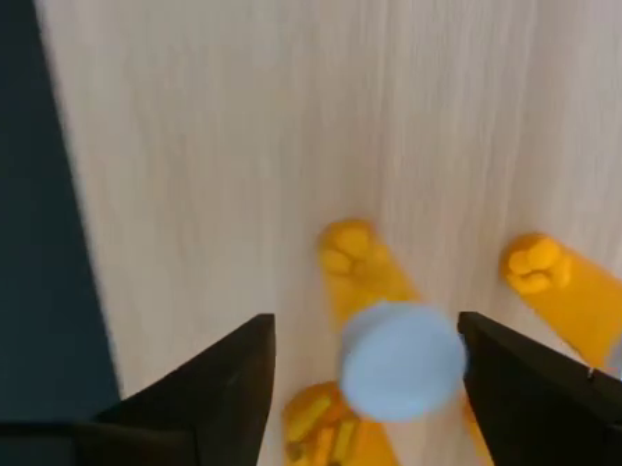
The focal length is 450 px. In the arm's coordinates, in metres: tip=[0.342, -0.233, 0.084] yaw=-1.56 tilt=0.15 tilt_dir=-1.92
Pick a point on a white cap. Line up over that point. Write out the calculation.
White cap: pixel (401, 367)
Going straight down, the gripper lands at: (366, 328)
Offset right in the picture ≈ 0.002 m
Offset up in the picture ≈ 0.004 m
Picture right, in the arm's axes = (cos(yaw), sin(yaw)) = (cos(-1.56), sin(-1.56)) = (0.011, -1.000)
Picture up, in the arm's axes = (-sin(yaw), cos(yaw)) = (1.000, 0.011)
Move = offset right · picture right + offset up · picture up = 0.002 · (0.011, -1.000) + 0.004 · (1.000, 0.011) = (0.004, -0.002) m
Goal = tip + move = (0.342, -0.233) + (0.004, -0.002) = (0.346, -0.235) m
Length of the move = √(0.004² + (-0.002)²) = 0.004 m
Lined up to begin with (within 0.02 m)? 0.004 < 0.02, so yes
